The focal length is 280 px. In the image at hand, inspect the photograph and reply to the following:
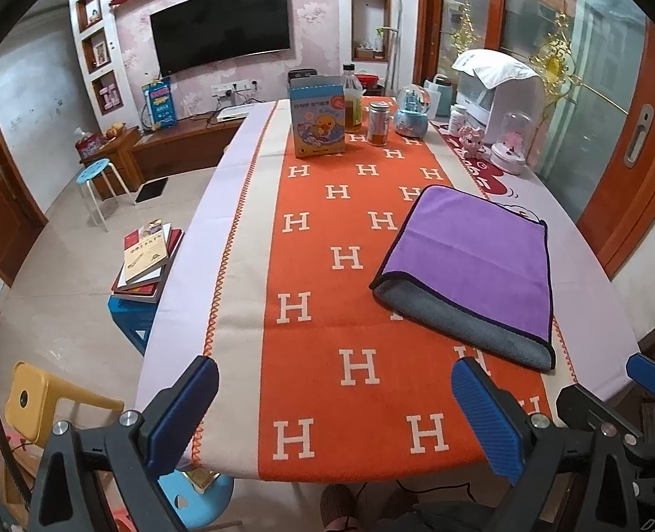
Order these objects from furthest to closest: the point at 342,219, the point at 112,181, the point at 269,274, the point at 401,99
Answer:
the point at 112,181 > the point at 401,99 > the point at 342,219 > the point at 269,274

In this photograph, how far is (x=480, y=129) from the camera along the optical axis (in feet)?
2.025

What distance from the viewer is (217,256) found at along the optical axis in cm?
44.9

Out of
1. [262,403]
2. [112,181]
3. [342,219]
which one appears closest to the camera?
[262,403]

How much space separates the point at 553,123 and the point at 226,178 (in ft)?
3.408

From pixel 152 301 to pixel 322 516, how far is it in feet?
2.809

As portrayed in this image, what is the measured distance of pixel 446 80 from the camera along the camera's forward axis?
78.6 centimetres

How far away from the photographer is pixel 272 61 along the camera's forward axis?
181.5 centimetres

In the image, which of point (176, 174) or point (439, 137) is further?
point (176, 174)

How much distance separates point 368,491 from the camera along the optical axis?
0.750m

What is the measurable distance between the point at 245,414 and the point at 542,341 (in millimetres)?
406

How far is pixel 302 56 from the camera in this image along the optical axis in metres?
1.799

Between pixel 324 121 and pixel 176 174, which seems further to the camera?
pixel 176 174

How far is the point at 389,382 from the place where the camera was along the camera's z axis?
31.0cm

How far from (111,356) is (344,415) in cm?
142.4

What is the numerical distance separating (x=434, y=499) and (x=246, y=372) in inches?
36.90

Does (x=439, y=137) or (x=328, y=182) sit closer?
(x=328, y=182)

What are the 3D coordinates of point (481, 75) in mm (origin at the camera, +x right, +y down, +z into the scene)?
(423, -536, 573)

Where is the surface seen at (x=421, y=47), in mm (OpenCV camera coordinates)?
(561, -1342, 1281)

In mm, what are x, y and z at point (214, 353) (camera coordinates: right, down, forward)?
(-148, 113, 337)

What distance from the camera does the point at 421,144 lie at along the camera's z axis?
2.290ft

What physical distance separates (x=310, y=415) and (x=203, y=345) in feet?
0.559

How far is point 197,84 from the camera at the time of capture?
1.865 meters
